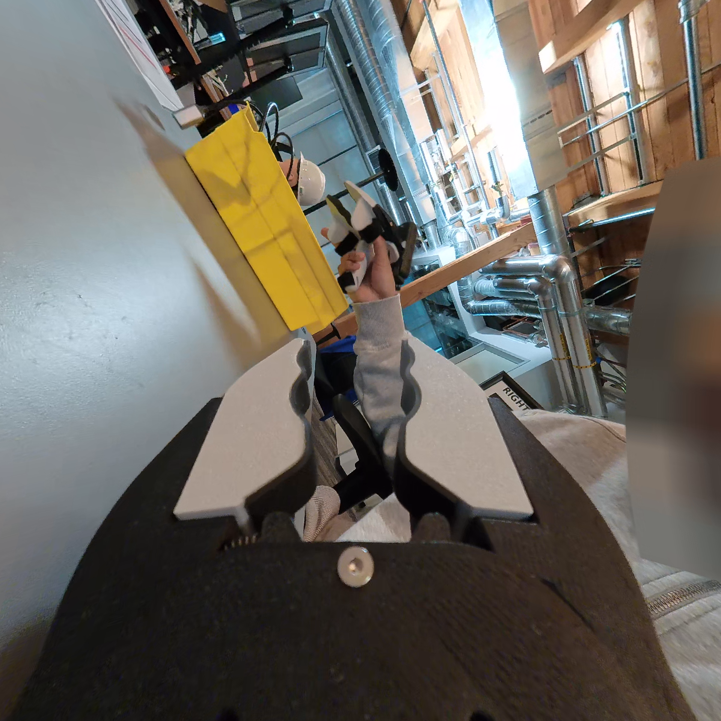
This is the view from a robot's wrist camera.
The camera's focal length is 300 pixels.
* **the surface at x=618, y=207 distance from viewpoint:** 2.31 metres
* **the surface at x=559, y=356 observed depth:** 2.84 metres
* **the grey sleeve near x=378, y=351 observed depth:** 0.48 metres
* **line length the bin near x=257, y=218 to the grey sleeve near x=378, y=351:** 0.26 metres
